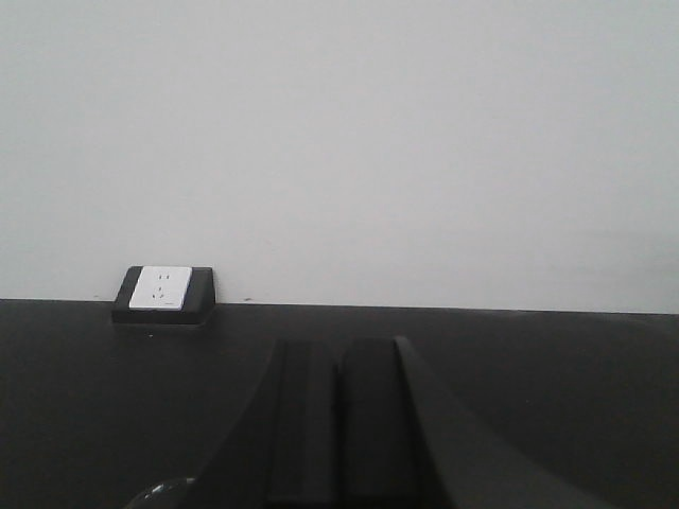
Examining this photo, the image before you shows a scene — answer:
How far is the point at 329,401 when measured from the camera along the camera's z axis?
0.09m

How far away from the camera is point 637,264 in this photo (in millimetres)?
855

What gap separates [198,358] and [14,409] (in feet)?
0.72

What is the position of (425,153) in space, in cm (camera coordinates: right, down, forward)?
(13.9, -13.4, 83.1)

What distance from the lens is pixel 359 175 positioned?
0.85 m

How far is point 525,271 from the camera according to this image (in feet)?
2.85

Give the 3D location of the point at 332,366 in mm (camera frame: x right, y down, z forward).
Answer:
(-1, 26, 105)

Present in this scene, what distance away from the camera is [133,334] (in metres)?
0.81

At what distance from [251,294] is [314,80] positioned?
0.38 meters

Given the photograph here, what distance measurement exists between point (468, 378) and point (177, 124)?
584 millimetres

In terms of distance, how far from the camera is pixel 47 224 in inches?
35.41

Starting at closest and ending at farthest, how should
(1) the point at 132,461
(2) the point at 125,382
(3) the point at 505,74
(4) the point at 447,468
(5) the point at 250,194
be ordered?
(4) the point at 447,468, (1) the point at 132,461, (2) the point at 125,382, (3) the point at 505,74, (5) the point at 250,194

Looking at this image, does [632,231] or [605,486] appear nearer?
[605,486]

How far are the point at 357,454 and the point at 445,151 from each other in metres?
0.78

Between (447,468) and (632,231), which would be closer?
(447,468)

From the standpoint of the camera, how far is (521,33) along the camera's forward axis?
777 millimetres

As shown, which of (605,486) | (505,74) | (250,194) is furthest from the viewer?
(250,194)

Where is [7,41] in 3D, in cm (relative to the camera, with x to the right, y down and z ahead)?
(-52.0, -30.9, 82.9)

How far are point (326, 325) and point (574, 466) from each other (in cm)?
41.0

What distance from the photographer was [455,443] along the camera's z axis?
0.256 ft

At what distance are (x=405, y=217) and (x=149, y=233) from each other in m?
0.43

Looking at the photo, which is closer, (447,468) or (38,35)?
(447,468)

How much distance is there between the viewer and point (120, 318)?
841 mm
